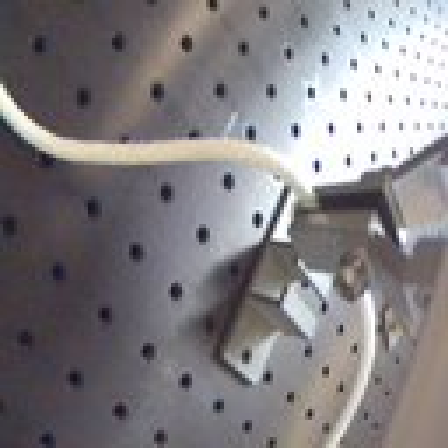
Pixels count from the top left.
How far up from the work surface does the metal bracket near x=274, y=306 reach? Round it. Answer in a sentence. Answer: As it sits, the metal bracket near x=274, y=306 is 1 in tall.
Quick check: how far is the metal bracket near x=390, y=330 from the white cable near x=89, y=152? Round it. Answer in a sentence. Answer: In the real scene, the metal bracket near x=390, y=330 and the white cable near x=89, y=152 are separated by 10 in, point to point.
